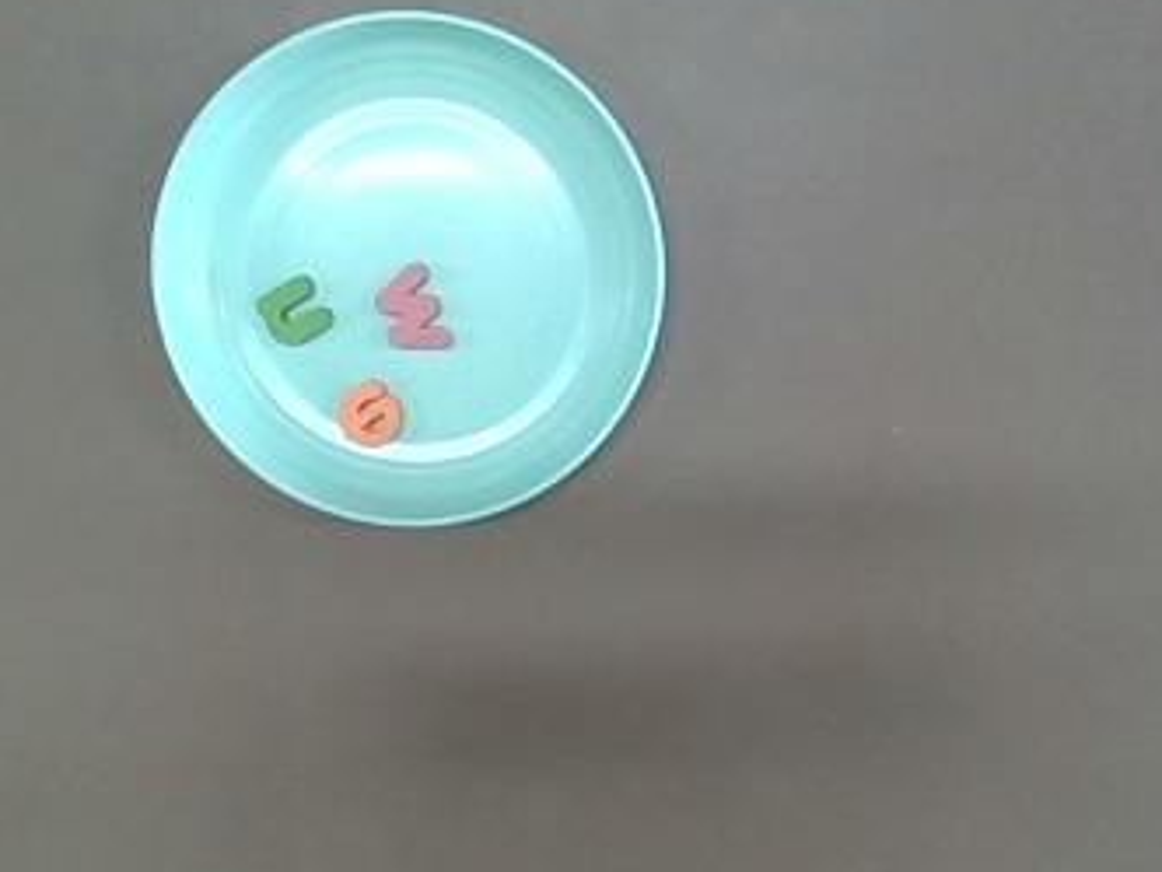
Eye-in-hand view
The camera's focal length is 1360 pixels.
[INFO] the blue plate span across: 7.8in
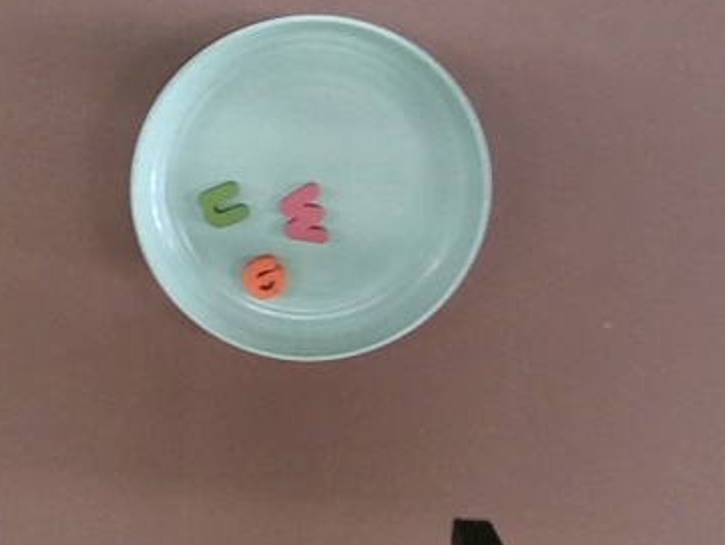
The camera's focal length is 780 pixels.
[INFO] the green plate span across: 7.8in
